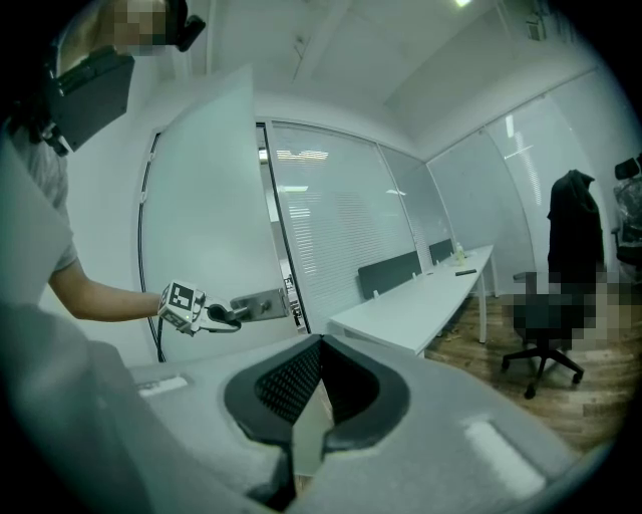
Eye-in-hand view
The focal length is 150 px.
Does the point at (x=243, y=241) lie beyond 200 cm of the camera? no
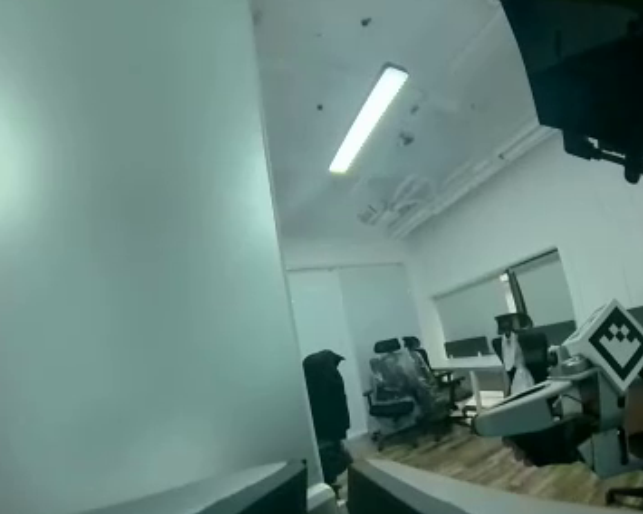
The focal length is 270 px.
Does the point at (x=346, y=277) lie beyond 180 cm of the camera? yes
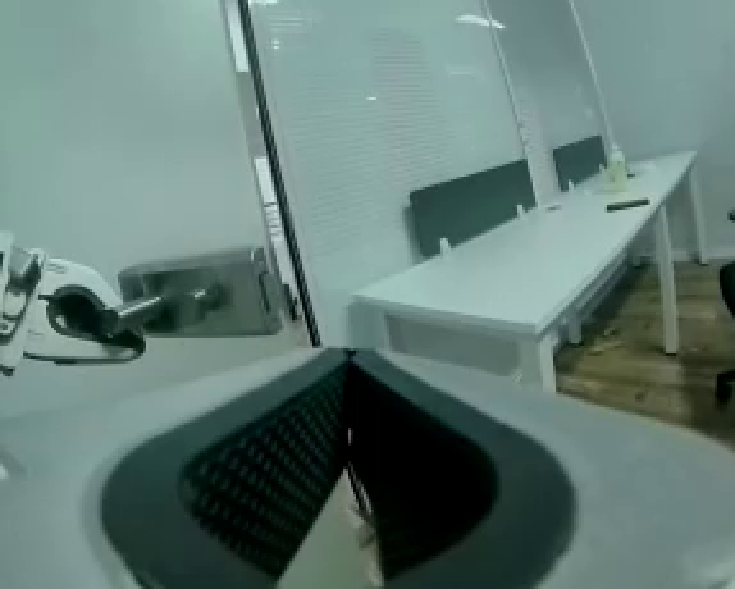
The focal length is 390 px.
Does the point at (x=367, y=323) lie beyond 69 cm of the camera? yes
